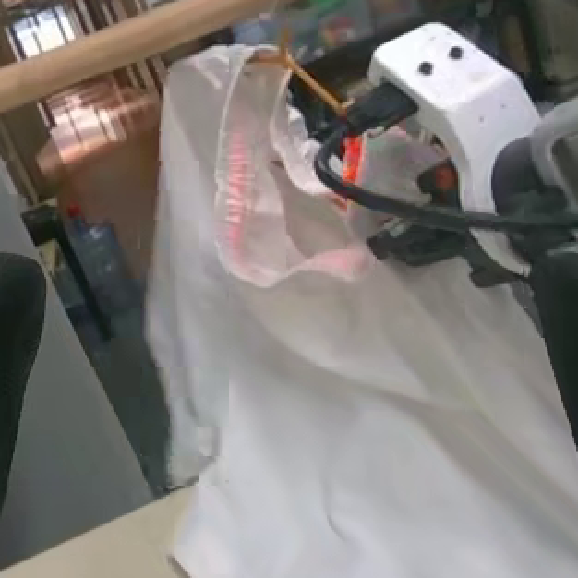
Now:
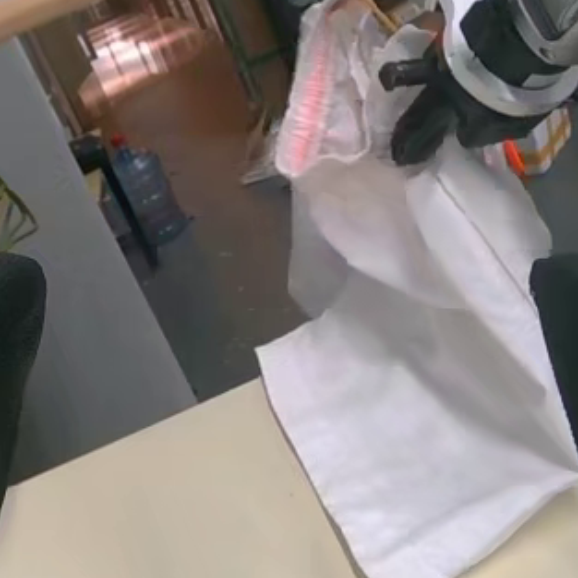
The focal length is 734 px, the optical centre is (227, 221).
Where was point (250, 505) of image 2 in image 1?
out of view
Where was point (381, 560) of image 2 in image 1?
out of view
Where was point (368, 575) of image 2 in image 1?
out of view
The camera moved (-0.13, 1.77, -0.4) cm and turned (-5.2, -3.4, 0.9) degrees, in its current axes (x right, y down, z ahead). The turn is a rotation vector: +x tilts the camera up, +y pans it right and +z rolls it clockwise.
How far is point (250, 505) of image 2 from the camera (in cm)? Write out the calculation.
Match in image 1: out of view, so can't triangulate
Depth by eye: about 42.7 cm
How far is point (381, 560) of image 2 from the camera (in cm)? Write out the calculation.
Match in image 1: out of view, so can't triangulate
Depth by eye: about 35.3 cm
